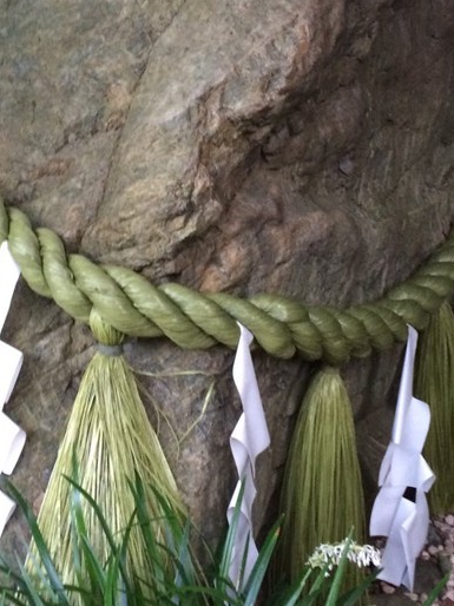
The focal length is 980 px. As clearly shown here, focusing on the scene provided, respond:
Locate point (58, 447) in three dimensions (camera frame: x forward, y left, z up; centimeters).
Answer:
(166, 28, -24)

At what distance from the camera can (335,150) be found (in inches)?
75.9

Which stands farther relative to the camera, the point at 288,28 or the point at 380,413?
the point at 380,413

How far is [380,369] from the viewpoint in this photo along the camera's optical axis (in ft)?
6.95

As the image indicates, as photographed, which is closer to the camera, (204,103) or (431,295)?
(204,103)

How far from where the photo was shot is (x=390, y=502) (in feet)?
6.47

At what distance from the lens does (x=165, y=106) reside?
1.62 m

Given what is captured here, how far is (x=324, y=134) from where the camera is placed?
1873mm

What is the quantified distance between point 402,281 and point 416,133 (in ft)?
1.30

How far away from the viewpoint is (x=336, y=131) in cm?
190

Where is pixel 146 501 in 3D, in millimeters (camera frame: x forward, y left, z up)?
(1566, 126, -308)

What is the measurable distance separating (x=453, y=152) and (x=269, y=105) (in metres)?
0.90

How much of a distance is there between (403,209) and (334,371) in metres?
0.49

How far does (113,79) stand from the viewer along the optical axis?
1722 mm

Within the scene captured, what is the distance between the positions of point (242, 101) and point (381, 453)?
88 centimetres

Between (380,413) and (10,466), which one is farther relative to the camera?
(380,413)

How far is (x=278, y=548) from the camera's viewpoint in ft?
6.02

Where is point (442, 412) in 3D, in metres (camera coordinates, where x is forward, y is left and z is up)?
(2.22, -0.47, -0.24)

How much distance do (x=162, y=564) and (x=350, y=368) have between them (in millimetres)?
637

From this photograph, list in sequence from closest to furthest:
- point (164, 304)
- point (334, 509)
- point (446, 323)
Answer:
1. point (164, 304)
2. point (334, 509)
3. point (446, 323)

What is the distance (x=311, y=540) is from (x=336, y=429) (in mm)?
208

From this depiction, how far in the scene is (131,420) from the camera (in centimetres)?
156

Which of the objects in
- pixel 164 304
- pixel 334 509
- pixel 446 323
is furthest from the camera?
pixel 446 323
